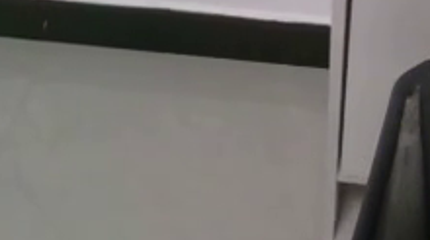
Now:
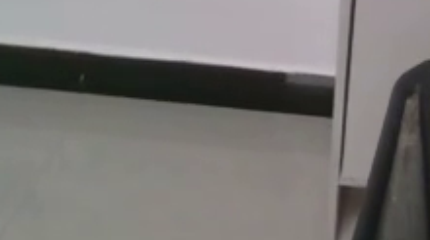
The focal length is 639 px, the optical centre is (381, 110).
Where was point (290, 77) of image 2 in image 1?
[286, 25]
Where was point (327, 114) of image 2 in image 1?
[327, 68]
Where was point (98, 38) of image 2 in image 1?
out of view
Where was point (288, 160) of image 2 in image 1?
[282, 126]
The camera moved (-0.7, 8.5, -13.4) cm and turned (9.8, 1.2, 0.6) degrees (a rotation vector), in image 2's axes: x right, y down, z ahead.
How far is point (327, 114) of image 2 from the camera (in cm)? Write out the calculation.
Match in image 1: (327, 68)
Lens distortion: small
Corrected for the turn = (327, 68) rotated by (-9.8, -1.2, -0.6) degrees = (313, 178)
Shift in y = 178 - 114 = 64 px
Pixels from centre = 178 - 110 = 68 px
Depth = (focal length · move down - pixels from centre · move ahead) / shift = (639 · 8.5 - 68 · (-13.4)) / 64 = (5431.5 - (-911.2)) / 64 = 6342.7 / 64 = 99.1 cm
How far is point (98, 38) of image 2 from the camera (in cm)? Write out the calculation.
Match in image 1: out of view, so can't triangulate
Estimated depth ≈ 92.3 cm
